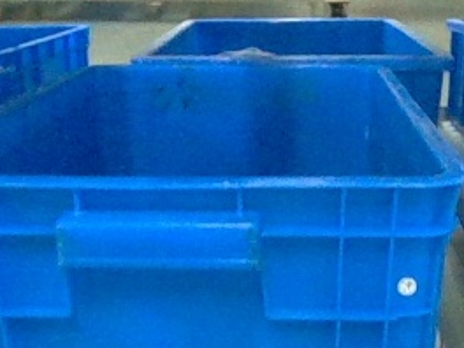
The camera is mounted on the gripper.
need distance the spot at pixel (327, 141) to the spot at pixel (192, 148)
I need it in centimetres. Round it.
15

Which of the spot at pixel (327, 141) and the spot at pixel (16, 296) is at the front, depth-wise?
spot at pixel (16, 296)

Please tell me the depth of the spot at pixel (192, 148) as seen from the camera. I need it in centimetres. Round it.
80

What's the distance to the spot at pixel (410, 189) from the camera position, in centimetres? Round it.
35

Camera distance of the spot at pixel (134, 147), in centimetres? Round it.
80

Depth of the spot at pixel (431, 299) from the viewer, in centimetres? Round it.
38

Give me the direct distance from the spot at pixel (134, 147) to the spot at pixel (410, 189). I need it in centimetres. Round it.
50

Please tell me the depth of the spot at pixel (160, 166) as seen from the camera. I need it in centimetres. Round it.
81

